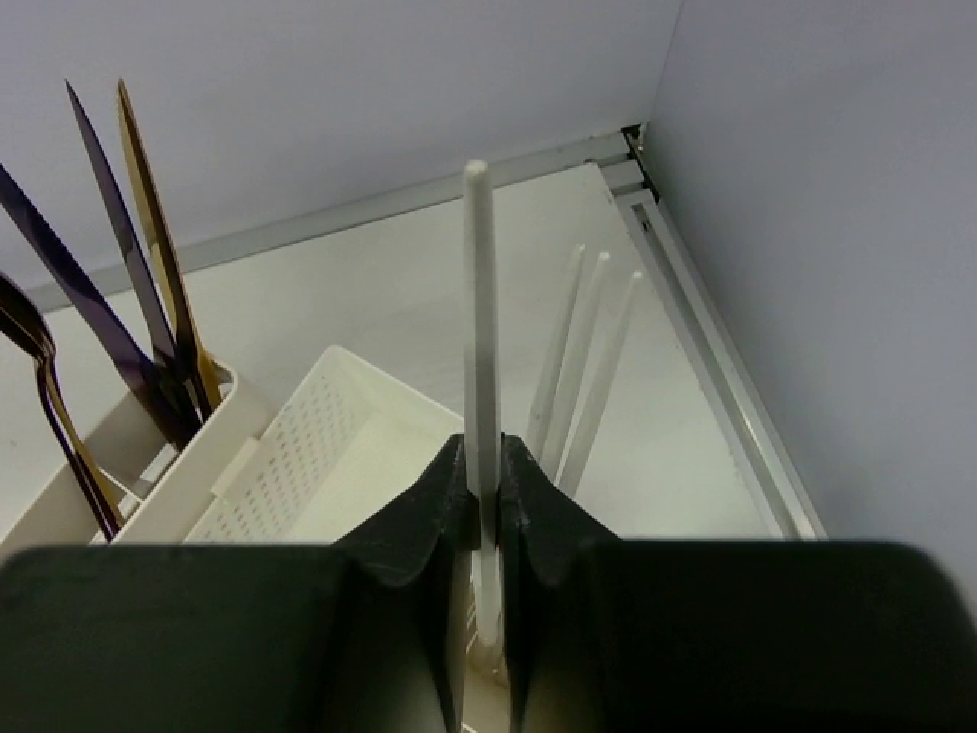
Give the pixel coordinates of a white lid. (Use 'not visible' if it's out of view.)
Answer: not visible
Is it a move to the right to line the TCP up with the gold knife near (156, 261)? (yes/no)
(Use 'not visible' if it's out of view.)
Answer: no
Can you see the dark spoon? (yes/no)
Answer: yes
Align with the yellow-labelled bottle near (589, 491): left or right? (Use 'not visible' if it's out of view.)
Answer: not visible
